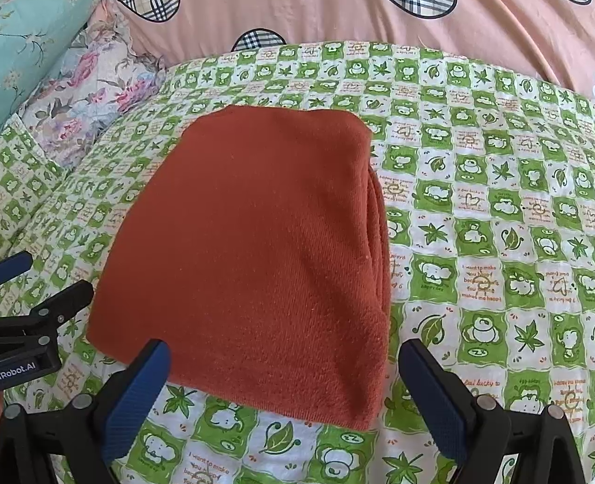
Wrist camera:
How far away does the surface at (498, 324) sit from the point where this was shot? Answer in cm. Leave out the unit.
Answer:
16.6
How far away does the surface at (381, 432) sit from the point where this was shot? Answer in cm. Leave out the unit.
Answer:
14.8
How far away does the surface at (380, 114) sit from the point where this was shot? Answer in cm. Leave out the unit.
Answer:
33.6
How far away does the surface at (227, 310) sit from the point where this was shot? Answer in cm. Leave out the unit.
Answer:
17.8
